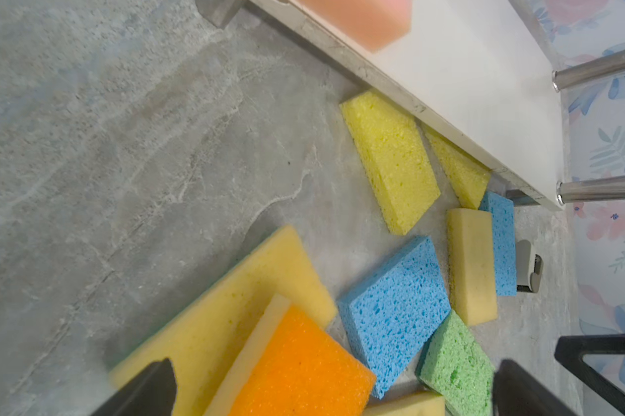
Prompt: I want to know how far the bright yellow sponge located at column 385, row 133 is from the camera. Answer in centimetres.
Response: From the lens, the bright yellow sponge located at column 385, row 133 is about 29.4 cm away.

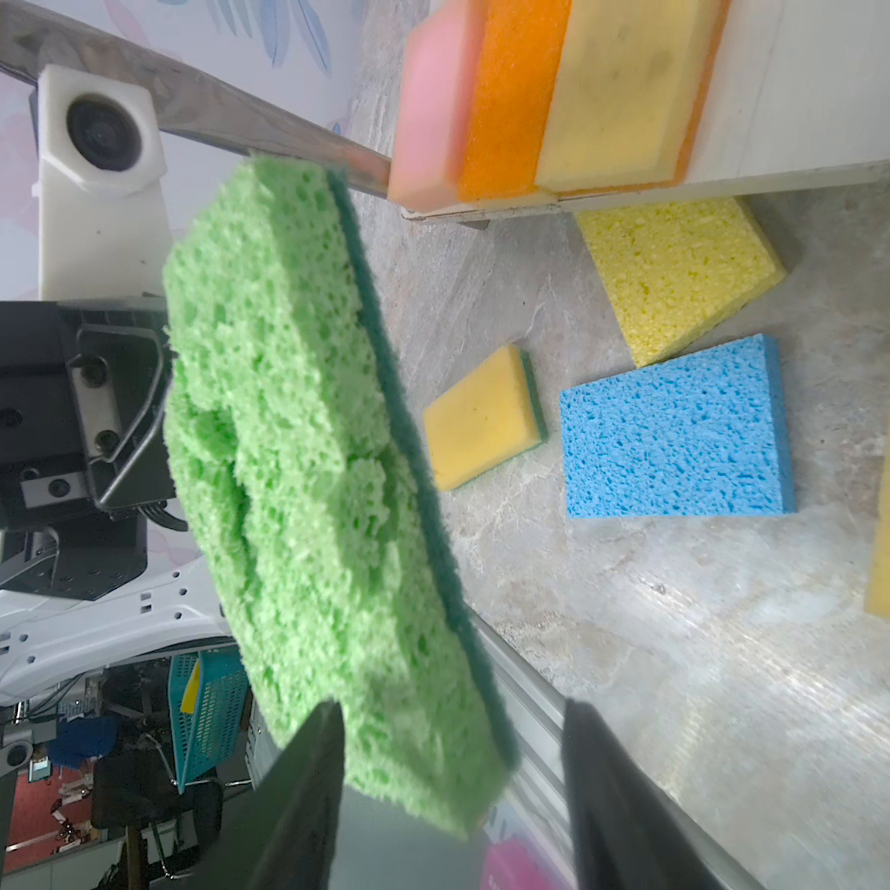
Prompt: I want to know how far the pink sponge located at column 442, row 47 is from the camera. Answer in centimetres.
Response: From the lens, the pink sponge located at column 442, row 47 is about 30.2 cm away.

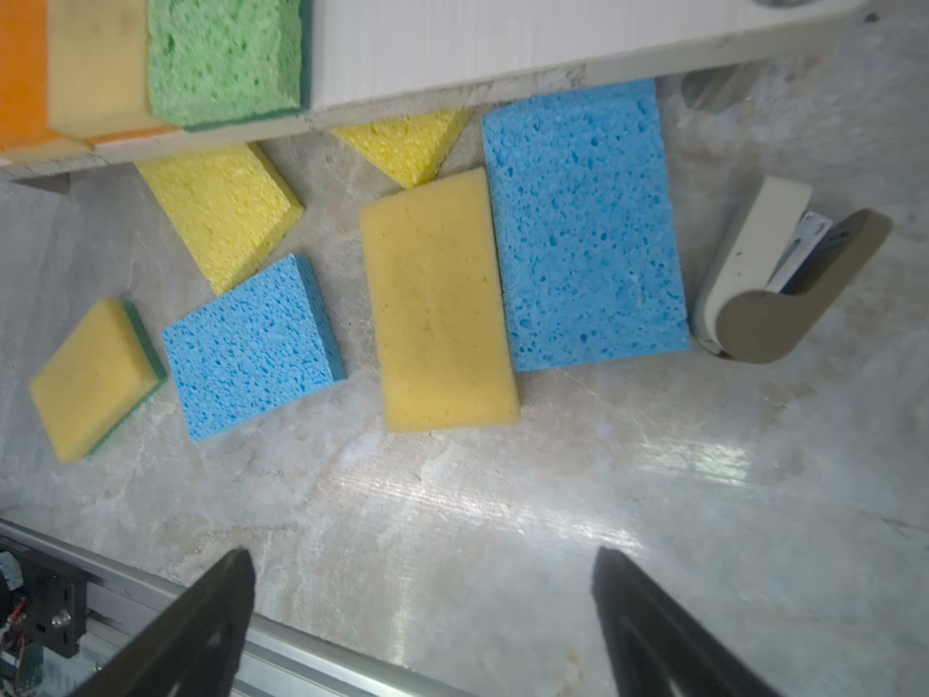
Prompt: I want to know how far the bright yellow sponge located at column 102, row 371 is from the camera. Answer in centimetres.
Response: From the lens, the bright yellow sponge located at column 102, row 371 is about 28.7 cm away.

